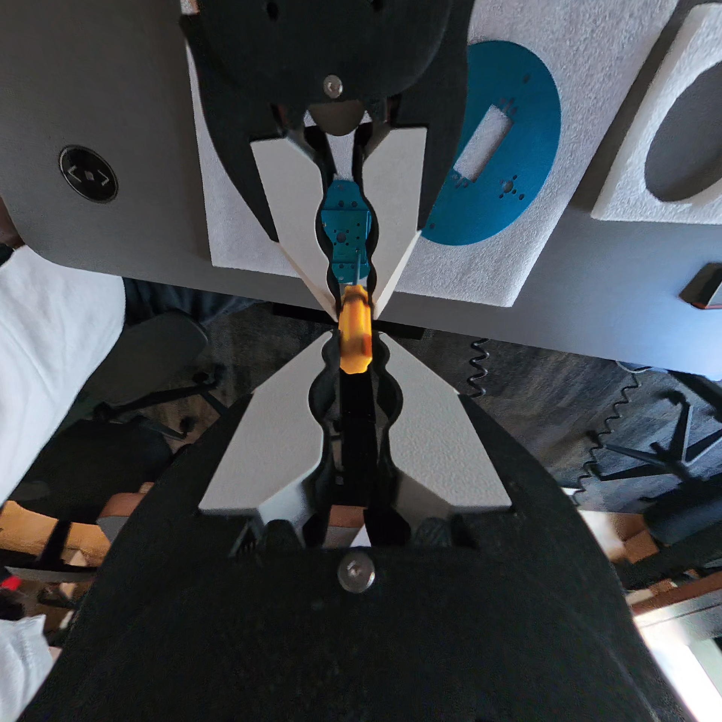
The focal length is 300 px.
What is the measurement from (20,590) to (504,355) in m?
3.484

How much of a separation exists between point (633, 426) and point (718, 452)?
0.770 meters

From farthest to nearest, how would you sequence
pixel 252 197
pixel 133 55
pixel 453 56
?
pixel 133 55
pixel 252 197
pixel 453 56

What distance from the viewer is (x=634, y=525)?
2441mm

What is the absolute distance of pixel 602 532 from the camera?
250.6 cm

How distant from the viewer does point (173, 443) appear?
1.508m

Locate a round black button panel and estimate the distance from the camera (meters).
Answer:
(88, 173), 0.214 meters

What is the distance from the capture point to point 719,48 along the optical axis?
18.4 cm

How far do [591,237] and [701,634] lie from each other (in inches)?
80.02

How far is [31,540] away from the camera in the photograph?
5.271ft

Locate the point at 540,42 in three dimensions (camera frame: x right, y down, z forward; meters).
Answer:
(0.110, -0.194, 0.184)

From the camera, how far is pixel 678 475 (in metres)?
1.408

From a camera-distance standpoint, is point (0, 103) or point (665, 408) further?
point (665, 408)

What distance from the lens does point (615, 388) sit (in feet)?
4.671

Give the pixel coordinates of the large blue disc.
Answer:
(508, 156)

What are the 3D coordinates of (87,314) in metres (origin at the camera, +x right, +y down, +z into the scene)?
(-0.284, -0.048, 0.315)

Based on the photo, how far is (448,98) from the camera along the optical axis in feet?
0.348

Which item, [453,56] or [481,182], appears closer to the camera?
[453,56]

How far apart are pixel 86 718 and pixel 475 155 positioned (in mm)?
290
